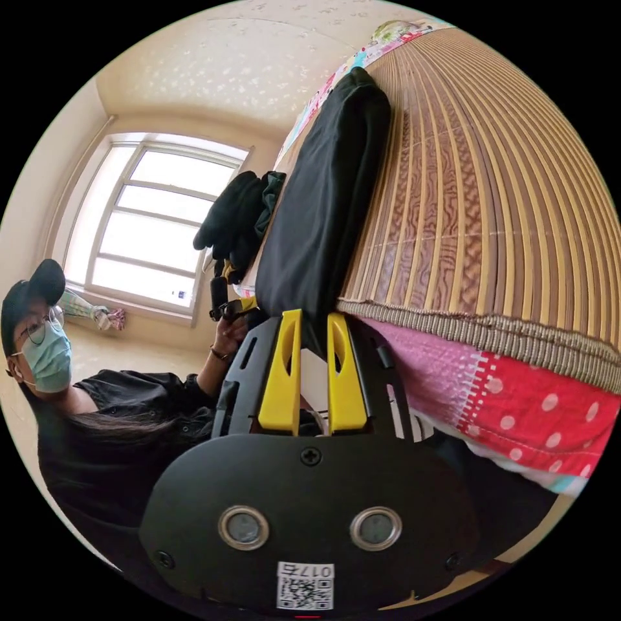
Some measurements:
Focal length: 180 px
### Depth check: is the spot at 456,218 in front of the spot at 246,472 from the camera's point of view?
nope

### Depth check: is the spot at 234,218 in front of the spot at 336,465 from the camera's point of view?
nope

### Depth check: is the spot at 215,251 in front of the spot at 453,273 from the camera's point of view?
nope

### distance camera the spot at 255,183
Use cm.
54.0

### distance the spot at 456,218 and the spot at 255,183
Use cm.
70.8

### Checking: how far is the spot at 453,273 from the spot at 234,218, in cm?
60.6

